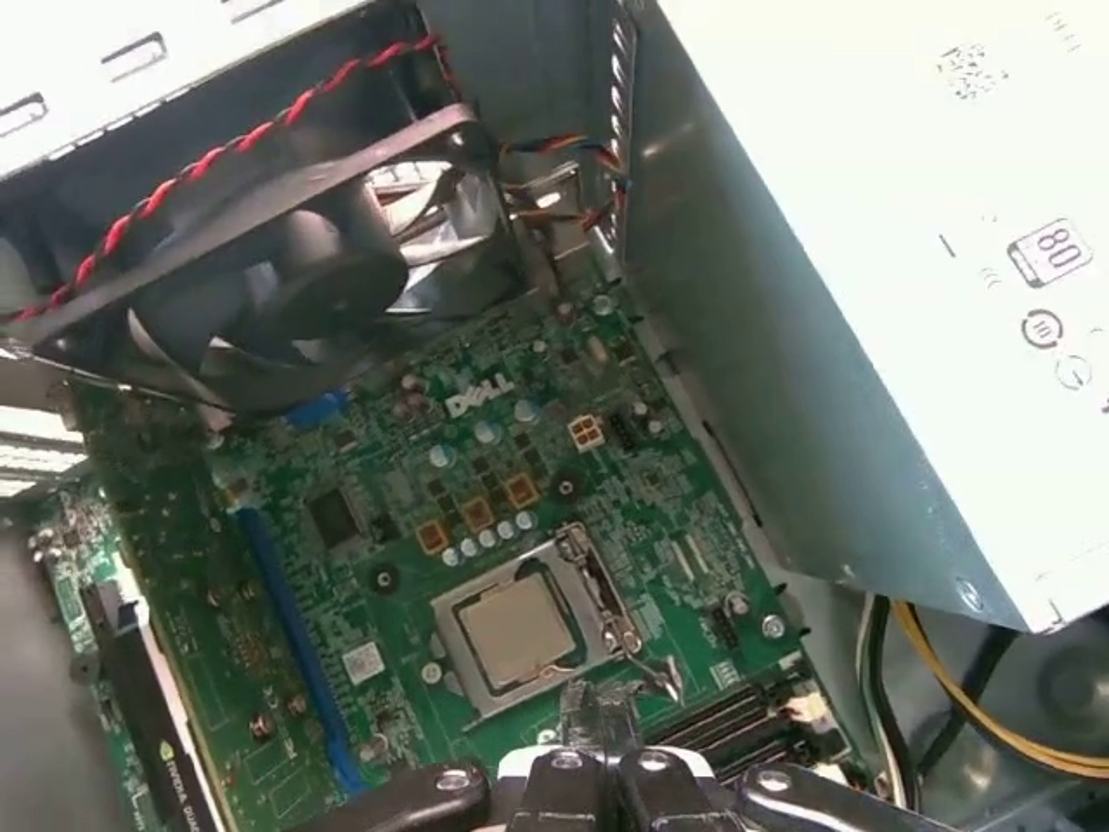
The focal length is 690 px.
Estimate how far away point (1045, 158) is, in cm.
11.4
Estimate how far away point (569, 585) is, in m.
0.245
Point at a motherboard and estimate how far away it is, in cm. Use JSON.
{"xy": [383, 571], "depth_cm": 25.3}
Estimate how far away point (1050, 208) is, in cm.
11.3
